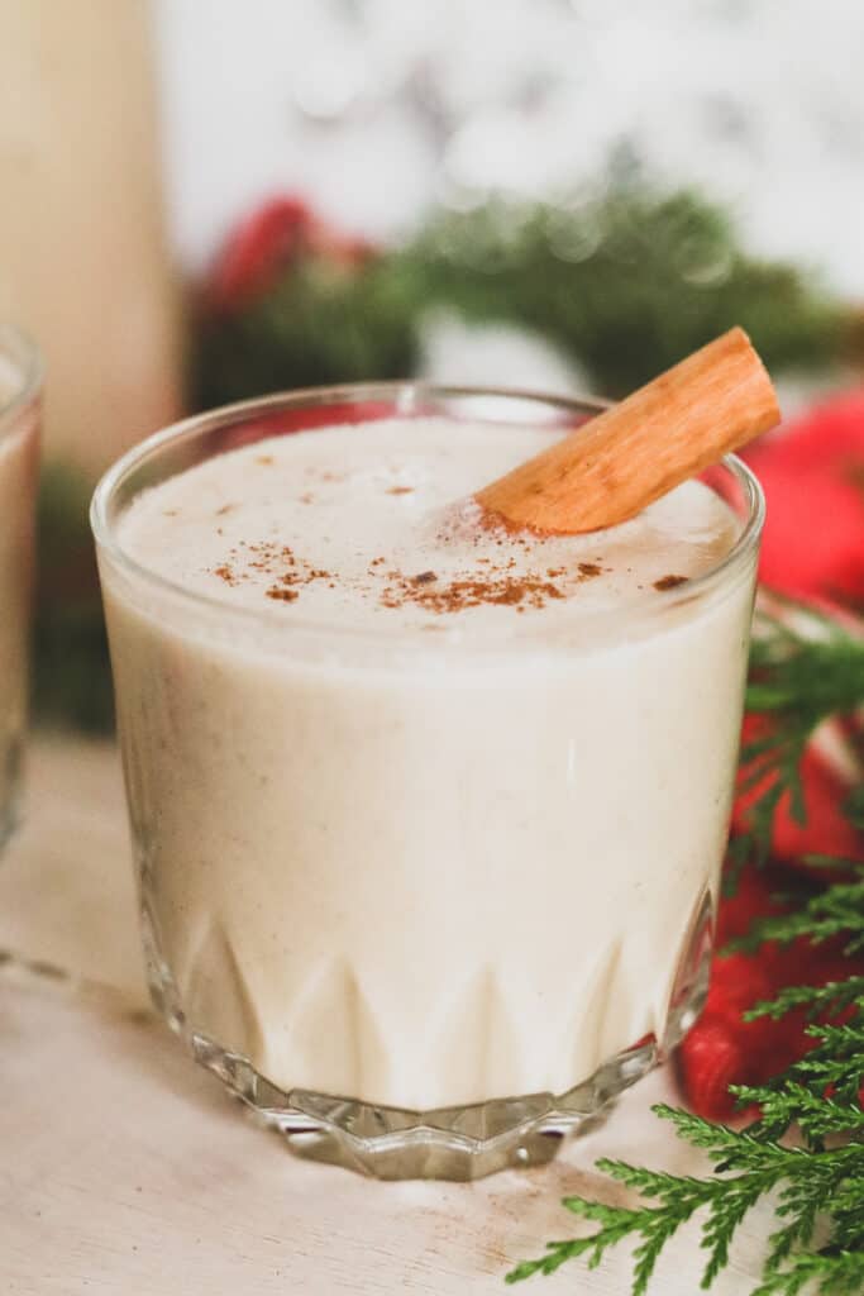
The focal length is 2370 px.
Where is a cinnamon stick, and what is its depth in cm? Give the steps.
Location: (641, 444)
Edges: (504, 523), (765, 372)
Size in pixels = sqrt((765 - 504)**2 + (523 - 372)**2) = 302 px
True size ~ 3.7 cm
Depth = focal length * true size / size in pixels = 2370 * 3.7 / 302 = 29.0 cm
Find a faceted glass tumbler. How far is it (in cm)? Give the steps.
Location: (423, 824)
Edges: (273, 396), (539, 1162)
Size in pixels = sqrt((539 - 273)**2 + (1162 - 396)**2) = 811 px
True size ~ 9.7 cm
Depth = focal length * true size / size in pixels = 2370 * 9.7 / 811 = 28.3 cm
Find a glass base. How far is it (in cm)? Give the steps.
Location: (450, 1125)
Edges: (257, 1114), (681, 1039)
Size in pixels = sqrt((681 - 257)**2 + (1114 - 1039)**2) = 431 px
True size ~ 5.5 cm
Depth = focal length * true size / size in pixels = 2370 * 5.5 / 431 = 30.2 cm
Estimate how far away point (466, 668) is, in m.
0.264
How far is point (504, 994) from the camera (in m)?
0.287
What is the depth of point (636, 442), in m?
0.292
